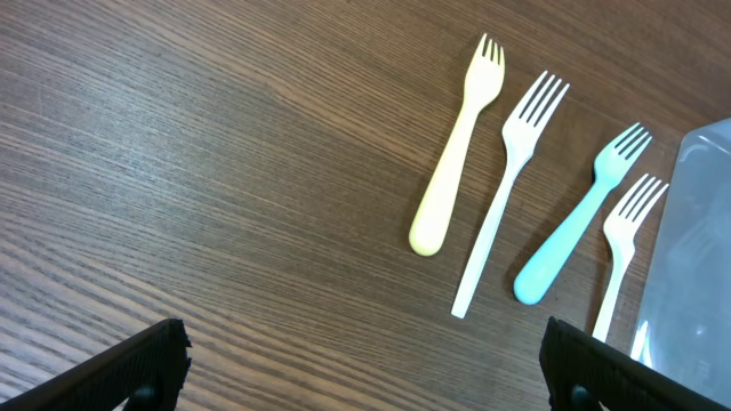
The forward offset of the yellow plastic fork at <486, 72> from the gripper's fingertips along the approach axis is 19.1 centimeters.
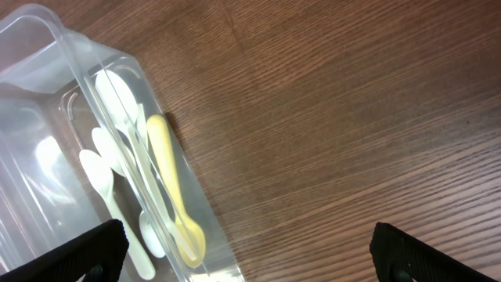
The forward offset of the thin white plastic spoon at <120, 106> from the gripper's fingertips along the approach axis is 16.6 centimeters.
